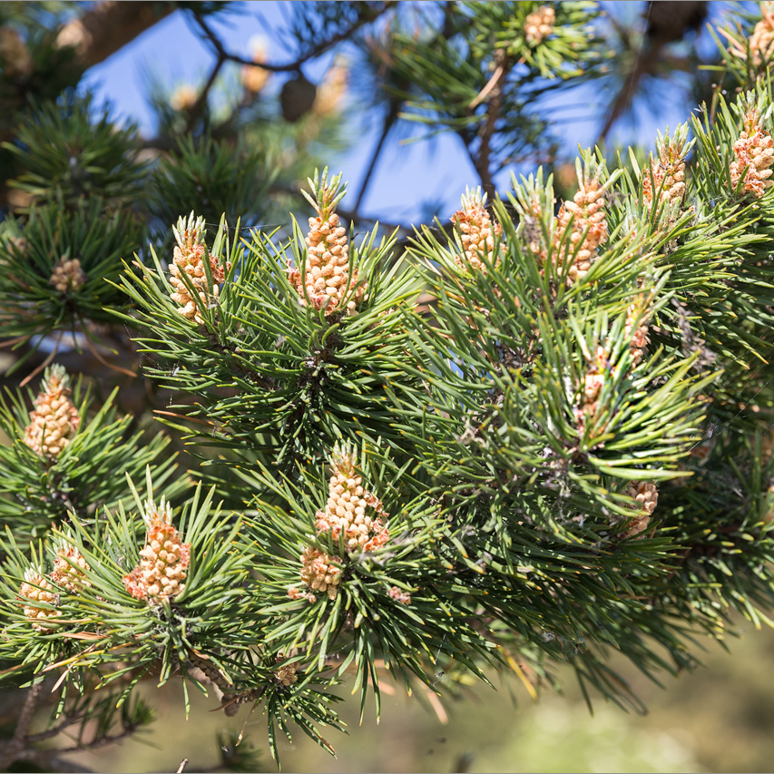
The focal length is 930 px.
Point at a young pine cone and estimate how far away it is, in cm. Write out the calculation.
Position in the image: (327, 255)
Opposite edges: (323, 174), (330, 311)
Apparent span = sqrt((330 - 323)^2 + (311 - 174)^2) = 137 px
Actual span: about 4.8 cm
Depth = focal length * actual span / apparent span = 930 * 4.8 / 137 = 32.6 cm
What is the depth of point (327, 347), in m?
0.335
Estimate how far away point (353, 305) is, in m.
0.334
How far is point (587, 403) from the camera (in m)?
0.293
